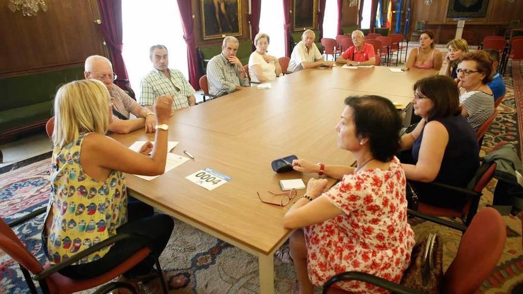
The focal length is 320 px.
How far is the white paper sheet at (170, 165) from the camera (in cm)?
181.6
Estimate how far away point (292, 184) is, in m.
1.515
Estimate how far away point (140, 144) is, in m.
2.035
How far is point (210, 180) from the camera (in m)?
1.611
